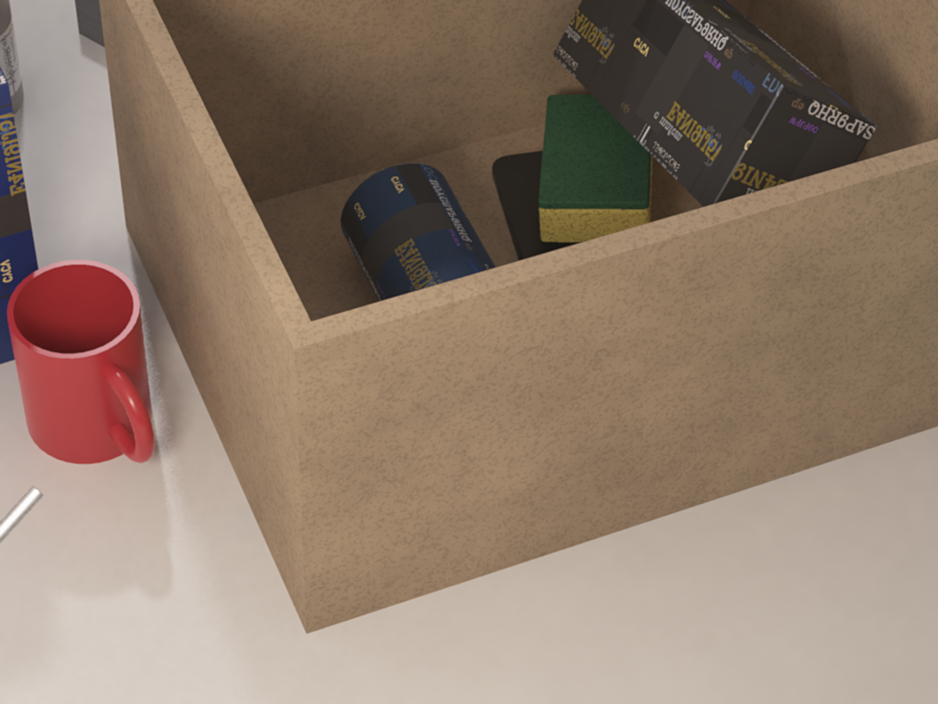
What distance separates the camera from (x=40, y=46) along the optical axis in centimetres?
147.4

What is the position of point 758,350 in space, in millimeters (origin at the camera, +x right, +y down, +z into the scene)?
(142, -1, 1177)

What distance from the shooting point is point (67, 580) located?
1219 mm

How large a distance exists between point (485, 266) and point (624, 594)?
0.633 ft

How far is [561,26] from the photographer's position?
1383 mm

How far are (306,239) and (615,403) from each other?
28.1 centimetres

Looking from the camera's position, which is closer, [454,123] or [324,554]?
[324,554]

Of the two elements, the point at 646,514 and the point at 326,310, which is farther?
the point at 326,310

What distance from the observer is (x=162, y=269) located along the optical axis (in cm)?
130.1

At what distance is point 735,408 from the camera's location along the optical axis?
120.7cm

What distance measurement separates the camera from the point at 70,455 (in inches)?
49.69

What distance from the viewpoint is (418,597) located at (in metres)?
1.22

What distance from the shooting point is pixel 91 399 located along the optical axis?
122.8 cm

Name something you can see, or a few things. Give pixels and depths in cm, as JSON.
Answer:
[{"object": "sponge", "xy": [590, 173], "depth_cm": 135.1}]

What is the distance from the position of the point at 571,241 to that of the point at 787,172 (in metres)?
0.18

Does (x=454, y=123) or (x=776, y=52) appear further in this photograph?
(x=454, y=123)

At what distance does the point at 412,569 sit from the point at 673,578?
137 millimetres

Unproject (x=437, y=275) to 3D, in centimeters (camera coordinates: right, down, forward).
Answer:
(-1.7, -4.0, 127.1)
